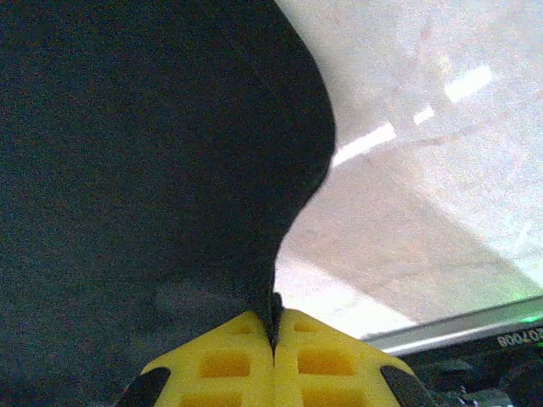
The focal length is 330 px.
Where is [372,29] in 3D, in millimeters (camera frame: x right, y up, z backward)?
(36, 61, -114)

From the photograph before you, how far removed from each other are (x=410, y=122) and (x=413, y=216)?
49 mm

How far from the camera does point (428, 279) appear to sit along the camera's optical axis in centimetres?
18.4

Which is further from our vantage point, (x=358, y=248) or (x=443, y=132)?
(x=358, y=248)

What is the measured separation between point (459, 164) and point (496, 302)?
3.94 inches

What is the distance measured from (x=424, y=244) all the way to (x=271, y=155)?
0.093 metres

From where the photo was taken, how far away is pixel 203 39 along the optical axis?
4.69 inches

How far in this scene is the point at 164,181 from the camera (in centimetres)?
15.5

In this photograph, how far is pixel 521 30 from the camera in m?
0.109

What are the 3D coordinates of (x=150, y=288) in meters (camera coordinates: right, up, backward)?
(-0.068, -0.049, -0.192)

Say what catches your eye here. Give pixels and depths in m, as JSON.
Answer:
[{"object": "t-shirt", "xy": [143, 153], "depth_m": 0.147}]

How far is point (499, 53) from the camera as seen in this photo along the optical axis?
0.372 feet

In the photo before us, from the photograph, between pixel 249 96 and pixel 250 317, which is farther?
pixel 249 96

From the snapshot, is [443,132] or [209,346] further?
[443,132]

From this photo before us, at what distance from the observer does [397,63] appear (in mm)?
120

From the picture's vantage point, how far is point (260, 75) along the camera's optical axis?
0.413 ft

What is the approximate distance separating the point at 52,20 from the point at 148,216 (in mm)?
89

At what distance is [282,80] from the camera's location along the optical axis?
12.7 cm
